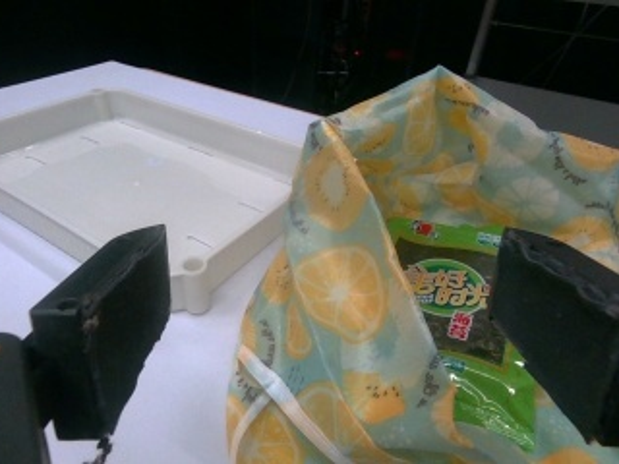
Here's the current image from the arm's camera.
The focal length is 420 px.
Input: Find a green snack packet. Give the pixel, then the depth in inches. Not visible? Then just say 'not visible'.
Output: <461, 319>, 9.9 in
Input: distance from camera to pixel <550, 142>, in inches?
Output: Somewhere near 10.5 in.
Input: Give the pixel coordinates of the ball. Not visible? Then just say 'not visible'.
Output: not visible
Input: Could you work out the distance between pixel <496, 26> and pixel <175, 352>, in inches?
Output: Close to 72.5 in.
